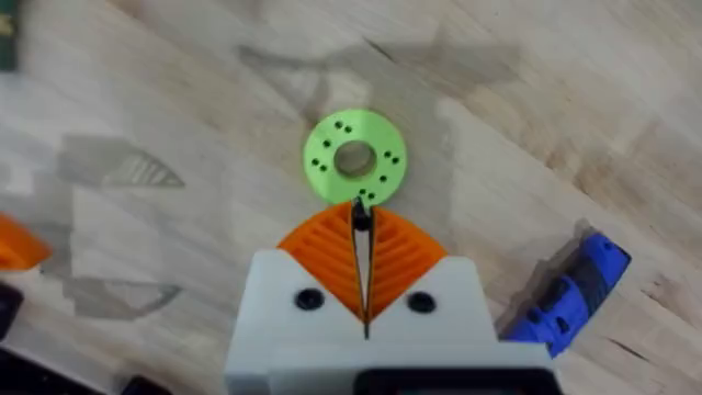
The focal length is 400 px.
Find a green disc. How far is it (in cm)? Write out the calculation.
Pixel: (352, 125)
Edges: (304, 156), (406, 156)
Span in the image = 406 - 304 = 102 px
Physical span: about 8.7 cm
Distance = focal length * physical span / span in the image = 400 * 8.7 / 102 = 34.1 cm
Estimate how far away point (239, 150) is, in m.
0.357
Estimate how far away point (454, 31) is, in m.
0.333
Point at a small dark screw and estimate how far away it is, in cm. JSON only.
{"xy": [310, 296], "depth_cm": 14.1}
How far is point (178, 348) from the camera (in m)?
0.411
